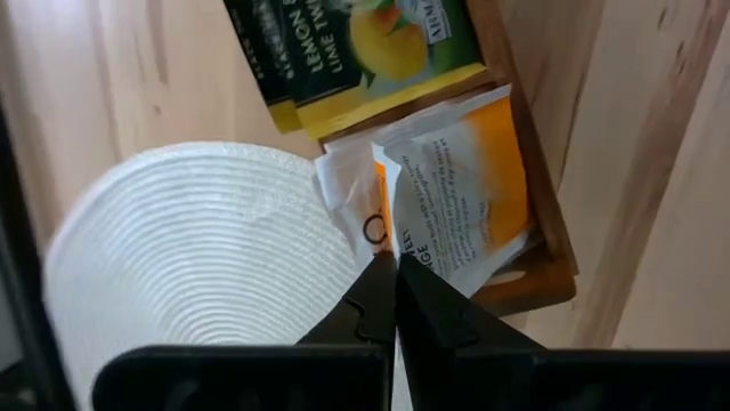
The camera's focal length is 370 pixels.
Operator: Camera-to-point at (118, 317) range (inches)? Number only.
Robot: 11.3
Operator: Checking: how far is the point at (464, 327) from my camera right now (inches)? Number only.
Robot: 2.5
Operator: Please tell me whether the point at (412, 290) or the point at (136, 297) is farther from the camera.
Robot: point at (136, 297)
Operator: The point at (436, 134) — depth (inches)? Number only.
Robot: 4.5
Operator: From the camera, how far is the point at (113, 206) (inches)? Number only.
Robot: 10.0
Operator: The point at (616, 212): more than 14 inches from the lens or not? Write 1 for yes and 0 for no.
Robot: 0
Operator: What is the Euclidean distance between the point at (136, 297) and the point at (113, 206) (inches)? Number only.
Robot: 2.8
